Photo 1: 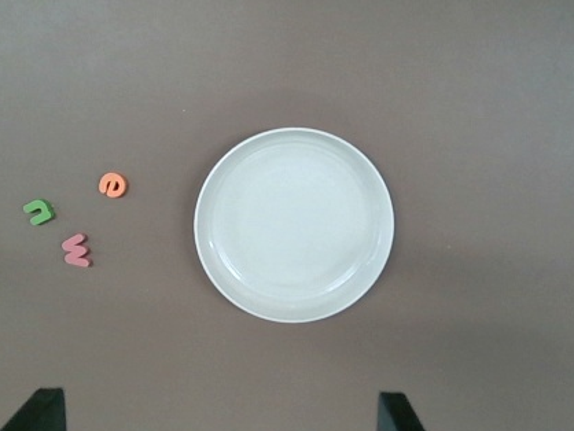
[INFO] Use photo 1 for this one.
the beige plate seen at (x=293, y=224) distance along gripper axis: 386 mm.
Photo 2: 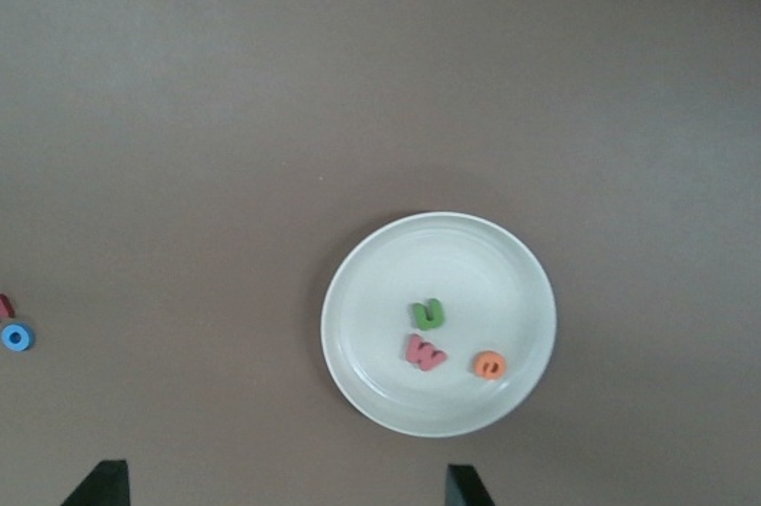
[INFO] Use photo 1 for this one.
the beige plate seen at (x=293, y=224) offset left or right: 47 mm to the right.
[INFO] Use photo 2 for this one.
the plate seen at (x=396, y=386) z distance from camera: 497 mm.
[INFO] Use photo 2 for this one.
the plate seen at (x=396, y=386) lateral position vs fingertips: 74 mm to the right.
